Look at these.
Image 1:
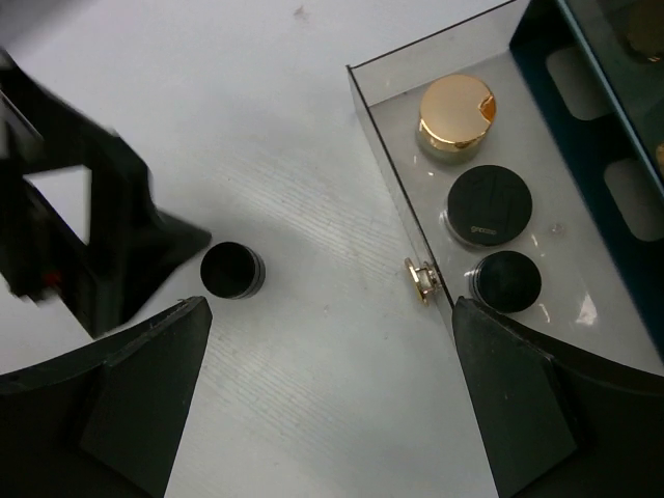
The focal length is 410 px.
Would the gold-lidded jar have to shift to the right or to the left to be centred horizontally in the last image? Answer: Left
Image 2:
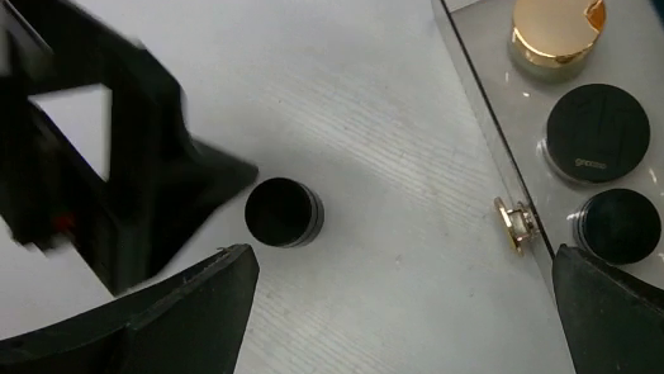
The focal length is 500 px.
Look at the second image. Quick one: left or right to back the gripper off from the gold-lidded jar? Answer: Left
